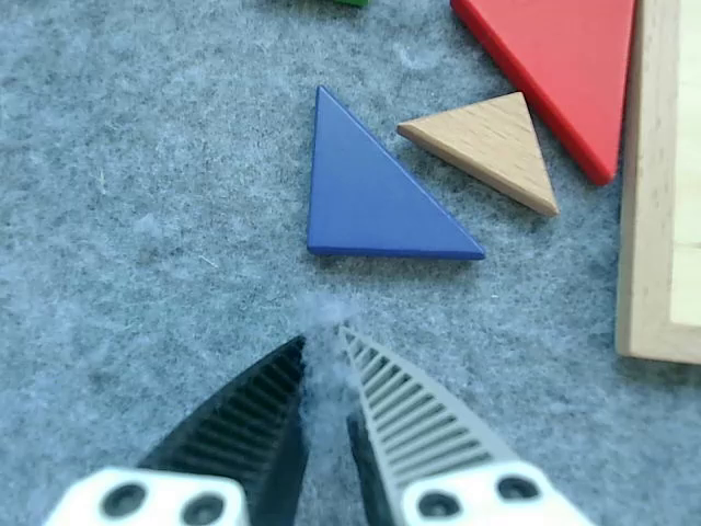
[request] I'm checking: point (297, 223) further than 20 cm from the camera? (yes/no)
[reply] No.
[request] Estimate the distance between the camera and point (480, 238). [cm]
[reply] 13.2 cm.
[request] What's the as-the-crow-flies distance from point (338, 469) to point (575, 101) in cm?
[reply] 11.1 cm.
[request] Estimate the real-world distance between point (411, 157) and point (571, 251). [cm]
[reply] 4.9 cm.
[request] Need depth of point (571, 251) from the camera. [cm]
[reply] 13.1 cm.
